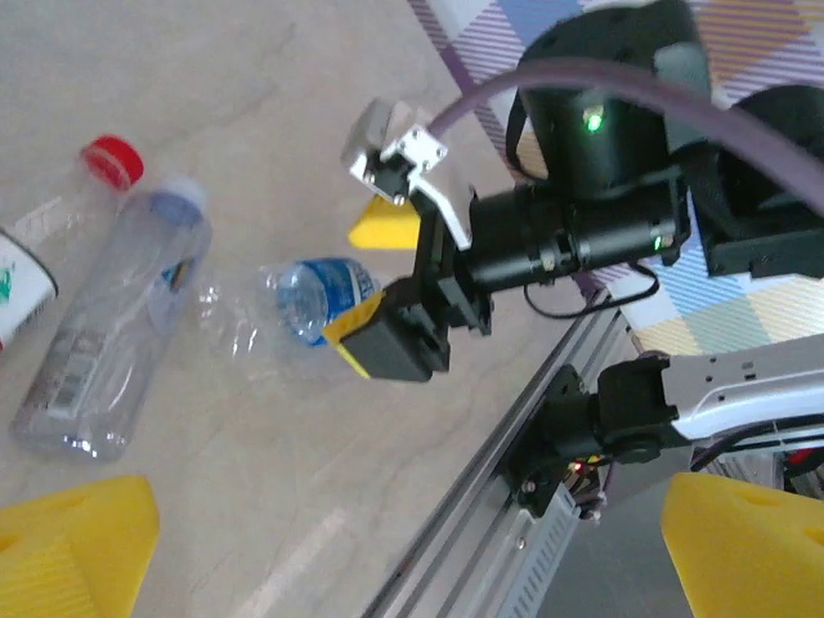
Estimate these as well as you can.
Which way should I jog the tool to line it up with the blue-capped bottle seen at <79, 411>, left or right?
left
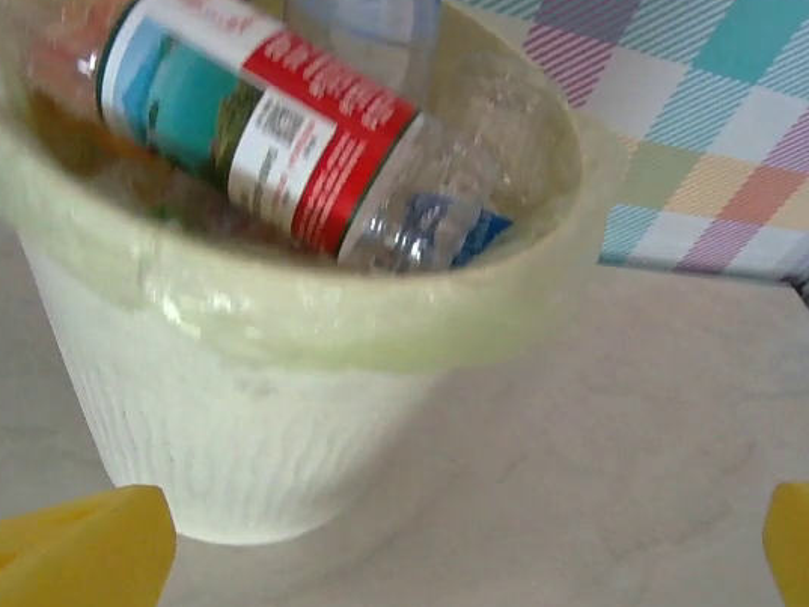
Which way should I jog the tool to line it up with the bin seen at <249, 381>, left or right?
left
